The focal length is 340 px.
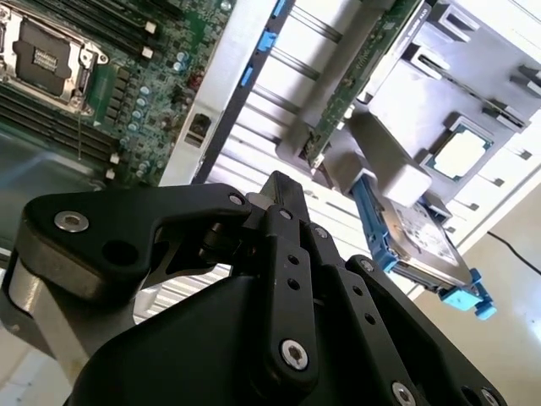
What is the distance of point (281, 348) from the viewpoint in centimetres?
6.2

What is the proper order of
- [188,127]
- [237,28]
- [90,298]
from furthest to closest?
[188,127] → [237,28] → [90,298]

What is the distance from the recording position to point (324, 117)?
12.46 inches

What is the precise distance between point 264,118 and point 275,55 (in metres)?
0.07

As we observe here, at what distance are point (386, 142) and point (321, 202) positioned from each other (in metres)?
0.15

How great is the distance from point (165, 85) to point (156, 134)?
0.05m

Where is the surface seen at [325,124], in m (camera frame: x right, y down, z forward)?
(0.050, -0.071, 0.304)

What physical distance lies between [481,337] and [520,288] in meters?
0.40

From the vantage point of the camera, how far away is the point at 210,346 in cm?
6.4

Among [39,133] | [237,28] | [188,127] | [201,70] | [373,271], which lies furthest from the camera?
[39,133]

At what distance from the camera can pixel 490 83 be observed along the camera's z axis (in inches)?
13.03

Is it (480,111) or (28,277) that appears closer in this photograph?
(28,277)

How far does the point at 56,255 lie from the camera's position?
0.208 feet

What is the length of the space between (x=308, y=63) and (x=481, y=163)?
0.23m

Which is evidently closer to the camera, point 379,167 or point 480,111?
point 379,167

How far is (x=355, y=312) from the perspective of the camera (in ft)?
0.27

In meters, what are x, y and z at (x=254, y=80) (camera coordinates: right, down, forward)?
(-0.015, -0.118, 0.323)

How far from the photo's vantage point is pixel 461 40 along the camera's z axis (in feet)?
0.97

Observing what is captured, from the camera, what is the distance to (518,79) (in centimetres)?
32.3

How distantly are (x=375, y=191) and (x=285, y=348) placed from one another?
0.973 feet

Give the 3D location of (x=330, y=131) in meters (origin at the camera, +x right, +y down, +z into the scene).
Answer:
(0.052, -0.060, 0.283)

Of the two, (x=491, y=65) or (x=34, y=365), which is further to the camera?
(x=34, y=365)

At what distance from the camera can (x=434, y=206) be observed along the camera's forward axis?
1.189 ft
